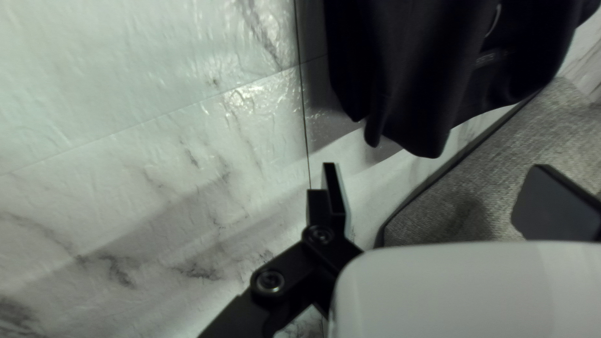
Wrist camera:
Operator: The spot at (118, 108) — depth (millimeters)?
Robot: 140 millimeters
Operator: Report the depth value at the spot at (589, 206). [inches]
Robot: 4.5 inches
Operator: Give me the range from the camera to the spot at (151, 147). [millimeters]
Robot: 157 millimeters
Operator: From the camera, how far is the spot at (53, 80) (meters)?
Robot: 0.123 meters
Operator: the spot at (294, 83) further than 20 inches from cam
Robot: no
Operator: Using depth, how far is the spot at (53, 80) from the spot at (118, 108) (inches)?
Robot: 0.9 inches
